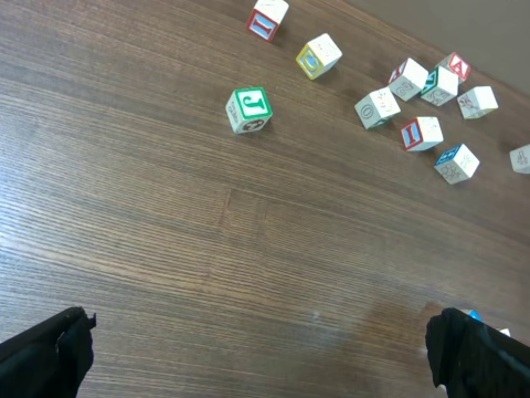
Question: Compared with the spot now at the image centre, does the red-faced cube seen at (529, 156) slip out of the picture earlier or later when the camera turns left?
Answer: earlier

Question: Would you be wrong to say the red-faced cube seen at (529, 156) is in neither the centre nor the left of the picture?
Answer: no

